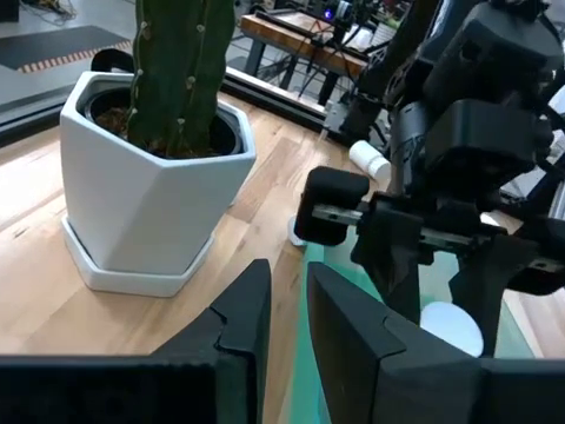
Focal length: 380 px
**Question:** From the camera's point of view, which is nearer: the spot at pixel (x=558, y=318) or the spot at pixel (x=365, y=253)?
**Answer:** the spot at pixel (x=365, y=253)

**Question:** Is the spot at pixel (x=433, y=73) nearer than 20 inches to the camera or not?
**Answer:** yes

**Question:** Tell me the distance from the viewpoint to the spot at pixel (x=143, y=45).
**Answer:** around 8.8 inches

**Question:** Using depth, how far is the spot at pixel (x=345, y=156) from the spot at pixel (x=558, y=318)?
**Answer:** around 15.9 inches

